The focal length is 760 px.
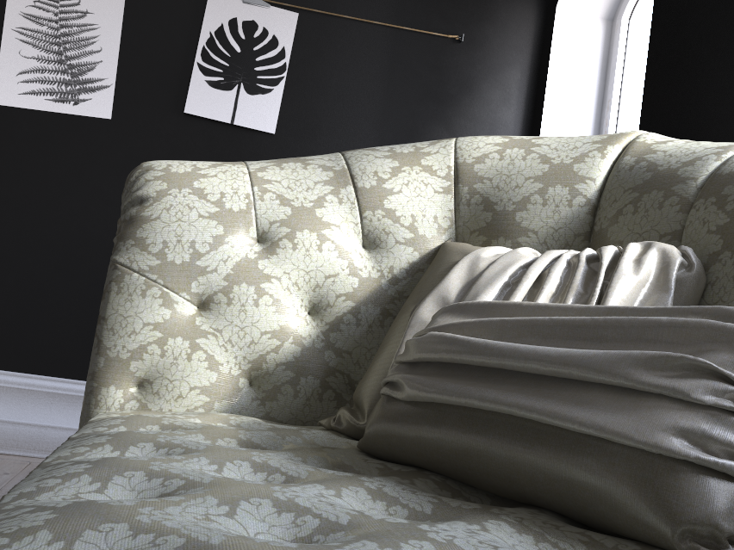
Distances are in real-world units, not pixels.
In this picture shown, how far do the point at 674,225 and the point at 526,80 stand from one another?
2599mm

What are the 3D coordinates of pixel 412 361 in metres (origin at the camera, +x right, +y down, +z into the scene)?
(0.06, 0.11, 0.97)

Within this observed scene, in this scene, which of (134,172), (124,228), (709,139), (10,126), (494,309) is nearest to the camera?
(494,309)

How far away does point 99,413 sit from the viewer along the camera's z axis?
1338 millimetres

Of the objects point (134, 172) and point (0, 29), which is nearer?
point (134, 172)

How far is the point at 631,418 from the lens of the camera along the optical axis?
672 mm

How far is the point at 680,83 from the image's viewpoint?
8.63ft

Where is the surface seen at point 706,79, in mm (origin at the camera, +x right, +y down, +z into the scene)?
(1092, -629, 2497)

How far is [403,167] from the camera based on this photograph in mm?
1629

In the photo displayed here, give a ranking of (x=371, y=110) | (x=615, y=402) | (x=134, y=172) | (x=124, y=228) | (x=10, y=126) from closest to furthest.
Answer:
(x=615, y=402) → (x=124, y=228) → (x=134, y=172) → (x=10, y=126) → (x=371, y=110)

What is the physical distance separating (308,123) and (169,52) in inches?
26.6

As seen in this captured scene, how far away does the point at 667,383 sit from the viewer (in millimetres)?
676

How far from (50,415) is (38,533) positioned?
287 centimetres

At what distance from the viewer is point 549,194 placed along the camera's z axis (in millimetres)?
1508

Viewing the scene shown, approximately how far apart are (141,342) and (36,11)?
239 centimetres

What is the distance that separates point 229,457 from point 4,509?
0.27 meters

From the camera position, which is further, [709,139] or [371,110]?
[371,110]

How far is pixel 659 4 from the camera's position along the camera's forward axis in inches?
112

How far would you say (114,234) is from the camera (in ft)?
10.6

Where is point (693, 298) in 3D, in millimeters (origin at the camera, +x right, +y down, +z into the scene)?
(500, 36, 1178)

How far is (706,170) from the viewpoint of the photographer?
4.39ft

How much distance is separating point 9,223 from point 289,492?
9.45ft

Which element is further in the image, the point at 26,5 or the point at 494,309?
the point at 26,5
